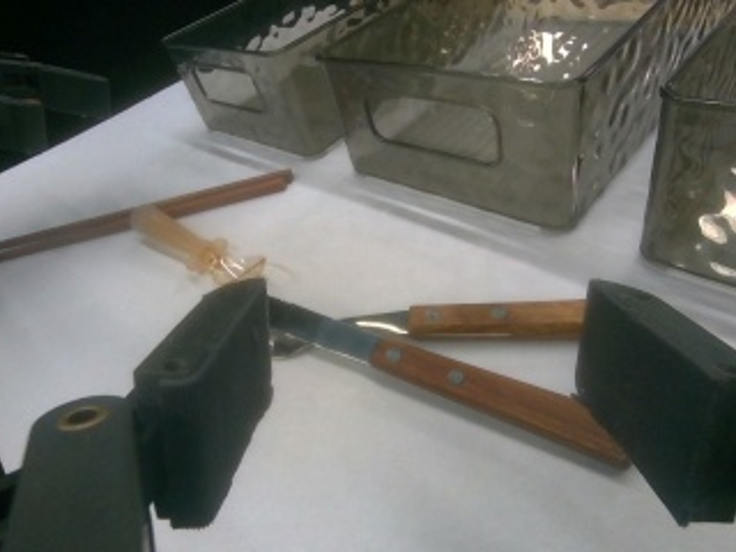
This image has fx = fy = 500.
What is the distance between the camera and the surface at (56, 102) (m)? 0.309
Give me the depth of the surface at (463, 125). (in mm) 252
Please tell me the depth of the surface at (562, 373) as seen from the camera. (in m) 0.187
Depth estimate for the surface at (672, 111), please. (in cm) 16.6
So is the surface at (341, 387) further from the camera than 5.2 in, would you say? yep
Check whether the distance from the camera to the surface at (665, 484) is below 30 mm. nope
